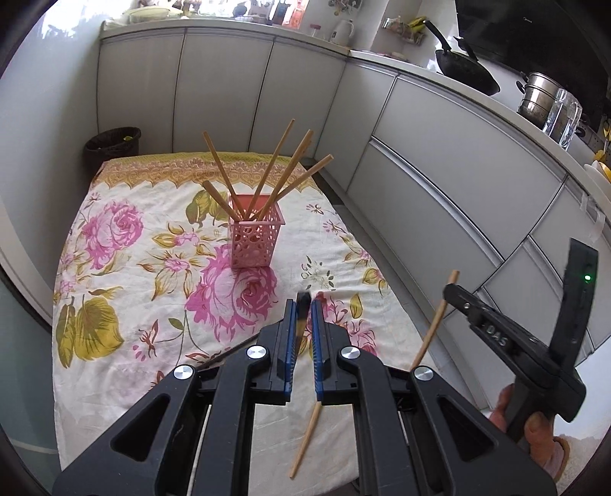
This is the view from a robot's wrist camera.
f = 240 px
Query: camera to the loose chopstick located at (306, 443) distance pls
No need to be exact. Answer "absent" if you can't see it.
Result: Maybe 8 in.
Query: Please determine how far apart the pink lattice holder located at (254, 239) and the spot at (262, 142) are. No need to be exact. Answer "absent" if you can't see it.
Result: They're about 39 in apart.
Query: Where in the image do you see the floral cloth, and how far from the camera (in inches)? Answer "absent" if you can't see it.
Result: (115, 275), 11 in
